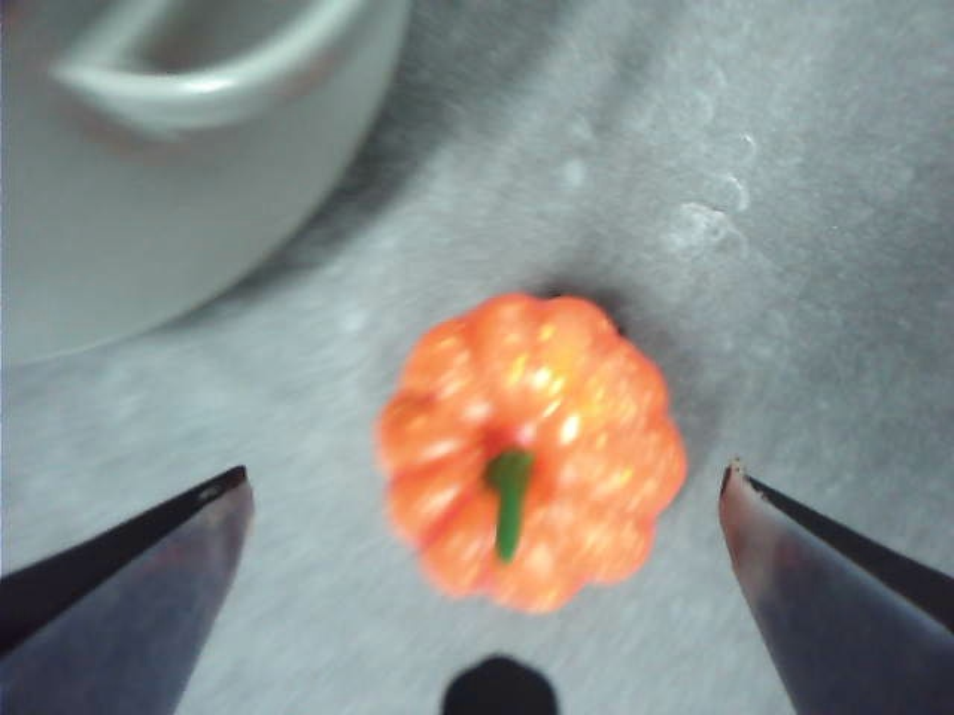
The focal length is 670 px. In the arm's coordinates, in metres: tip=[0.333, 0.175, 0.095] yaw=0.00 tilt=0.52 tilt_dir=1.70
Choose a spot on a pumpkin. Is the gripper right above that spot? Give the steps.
Pumpkin: pixel (532, 449)
Where the gripper would land: (495, 479)
Offset right in the image ≈ 0.009 m
Offset up in the image ≈ 0.008 m
Image right, in the arm's axes = (cos(yaw), sin(yaw)) = (cos(0.00), sin(0.00)) = (1.000, 0.000)
Image up, in the arm's axes = (-sin(yaw), cos(yaw)) = (0.000, 1.000)
Move = offset right × image right + offset up × image up = 0.009 × (1.000, 0.000) + 0.008 × (0.000, 1.000) = (0.009, 0.008) m
New position = tip + move = (0.333, 0.175) + (0.009, 0.008) = (0.342, 0.183) m
Length of the move = √(0.009² + 0.008²) = 0.012 m
Lined up (within 0.02 m)? 0.012 < 0.02, so yes
